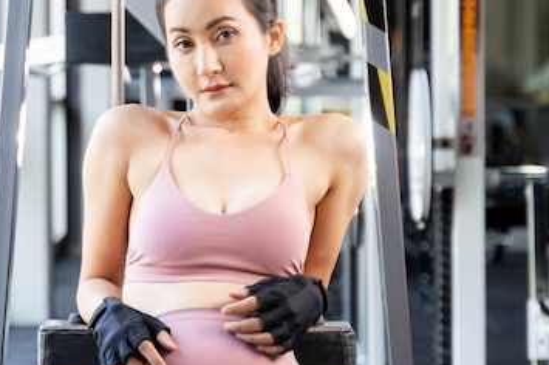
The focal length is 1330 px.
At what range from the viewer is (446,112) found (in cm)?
395

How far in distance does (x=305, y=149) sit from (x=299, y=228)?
0.14 m

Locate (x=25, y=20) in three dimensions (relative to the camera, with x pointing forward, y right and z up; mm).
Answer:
(1752, -328, 213)

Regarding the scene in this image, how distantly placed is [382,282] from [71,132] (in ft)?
20.3

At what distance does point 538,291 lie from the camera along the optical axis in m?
3.94

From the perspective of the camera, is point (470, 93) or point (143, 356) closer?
point (143, 356)

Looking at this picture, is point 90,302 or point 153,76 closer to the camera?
point 90,302

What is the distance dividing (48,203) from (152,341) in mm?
4449

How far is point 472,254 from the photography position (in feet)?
12.8

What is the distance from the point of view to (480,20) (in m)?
3.85

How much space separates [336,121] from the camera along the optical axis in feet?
6.09

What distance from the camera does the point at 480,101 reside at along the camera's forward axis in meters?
3.88

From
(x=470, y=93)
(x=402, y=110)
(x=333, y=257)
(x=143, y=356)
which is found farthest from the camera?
(x=402, y=110)

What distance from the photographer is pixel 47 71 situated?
13.4ft

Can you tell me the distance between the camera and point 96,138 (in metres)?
1.79

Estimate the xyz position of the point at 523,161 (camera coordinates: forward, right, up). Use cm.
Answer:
(815, 150, 13)

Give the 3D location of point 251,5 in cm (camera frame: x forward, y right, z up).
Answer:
(178, -3, 24)

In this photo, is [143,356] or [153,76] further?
[153,76]

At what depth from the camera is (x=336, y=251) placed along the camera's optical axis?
71.5 inches

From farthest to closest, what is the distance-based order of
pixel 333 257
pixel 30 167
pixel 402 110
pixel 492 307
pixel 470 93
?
pixel 402 110 > pixel 492 307 > pixel 30 167 > pixel 470 93 > pixel 333 257

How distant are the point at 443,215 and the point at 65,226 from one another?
4527 mm

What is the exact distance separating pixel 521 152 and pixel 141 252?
723cm

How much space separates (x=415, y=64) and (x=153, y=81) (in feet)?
13.5
